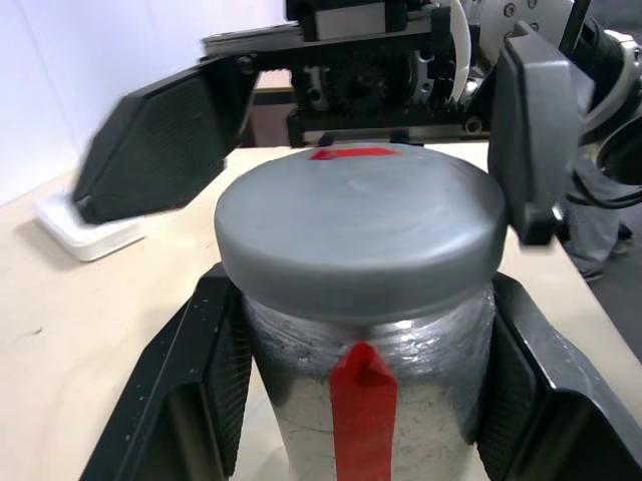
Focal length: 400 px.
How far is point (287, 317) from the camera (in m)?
0.06
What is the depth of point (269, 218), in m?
0.06
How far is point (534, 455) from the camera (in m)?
0.06
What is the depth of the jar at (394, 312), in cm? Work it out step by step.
Actual size ≈ 4.2 cm
Opposite edges: (246, 312), (494, 312)
Size in the image = 494 - 246 = 248 px
Depth = focal length × actual size / size in the image = 400 × 4.2 / 248 = 6.8 cm
